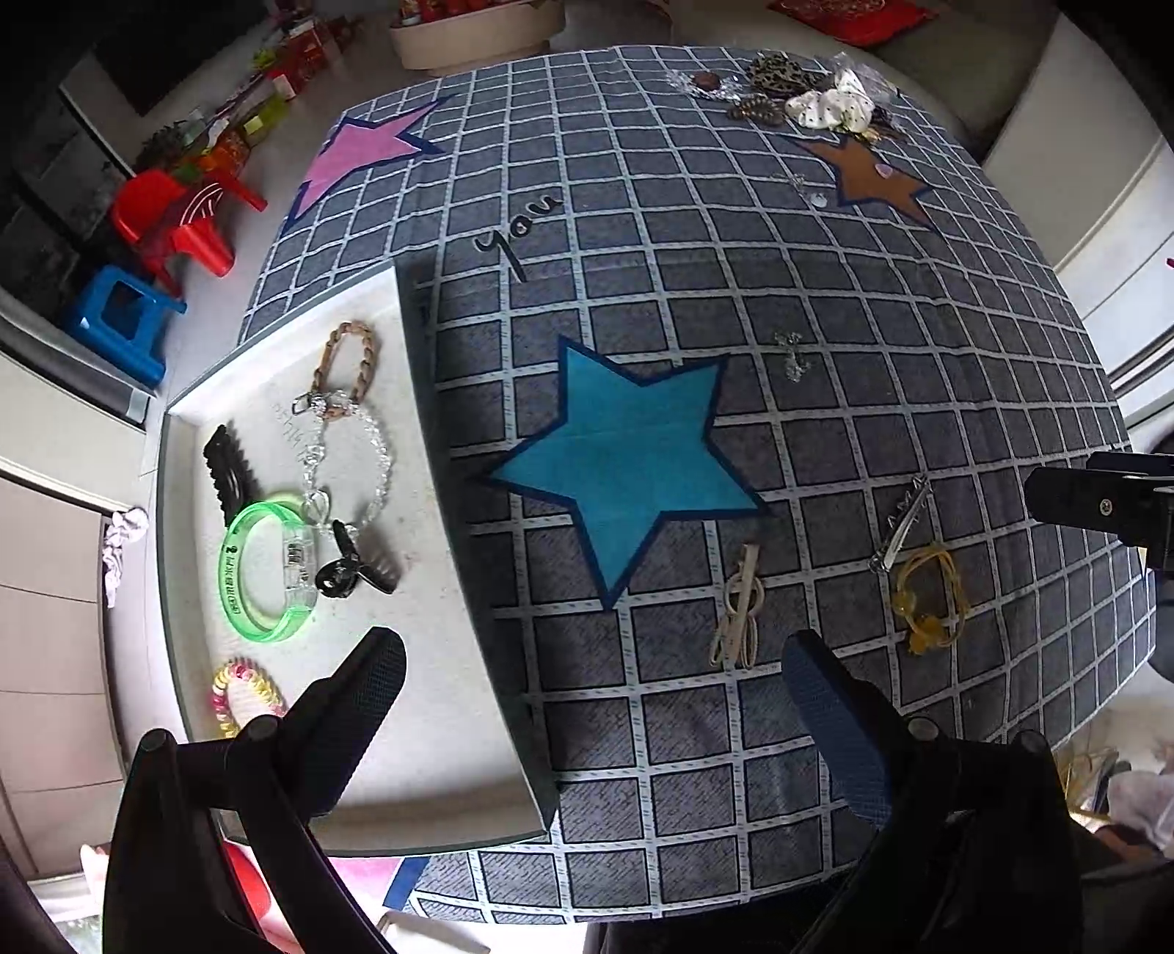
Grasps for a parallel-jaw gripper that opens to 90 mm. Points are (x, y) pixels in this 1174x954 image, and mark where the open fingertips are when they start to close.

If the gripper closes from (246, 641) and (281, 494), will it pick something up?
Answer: Yes

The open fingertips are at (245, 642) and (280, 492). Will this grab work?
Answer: Yes

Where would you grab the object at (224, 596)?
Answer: [[249, 647], [266, 492]]

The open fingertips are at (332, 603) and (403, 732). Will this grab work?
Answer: No

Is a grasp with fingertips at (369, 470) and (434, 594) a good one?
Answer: No

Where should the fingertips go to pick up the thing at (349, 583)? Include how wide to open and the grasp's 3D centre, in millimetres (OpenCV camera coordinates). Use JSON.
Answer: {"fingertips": [[324, 597], [382, 542]], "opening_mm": 45, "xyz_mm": [-116, 34, 196]}

